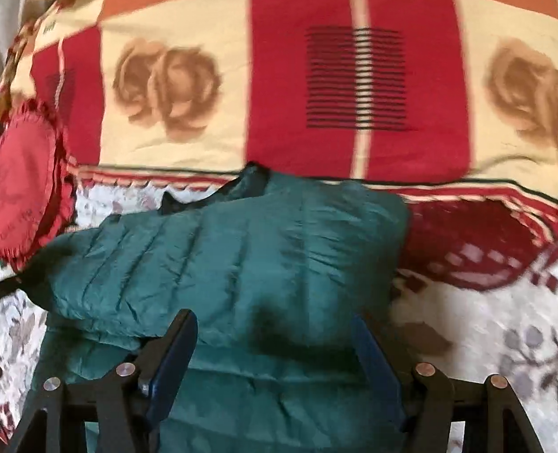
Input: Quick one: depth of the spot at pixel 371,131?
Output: I'd estimate 11.4 inches.
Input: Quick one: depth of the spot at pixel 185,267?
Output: I'd estimate 8.6 inches.
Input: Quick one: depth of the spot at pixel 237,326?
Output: I'd estimate 7.3 inches.
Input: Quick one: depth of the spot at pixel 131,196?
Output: I'd estimate 15.9 inches.
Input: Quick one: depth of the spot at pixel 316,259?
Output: I'd estimate 8.1 inches.
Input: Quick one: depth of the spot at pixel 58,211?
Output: I'd estimate 17.5 inches.
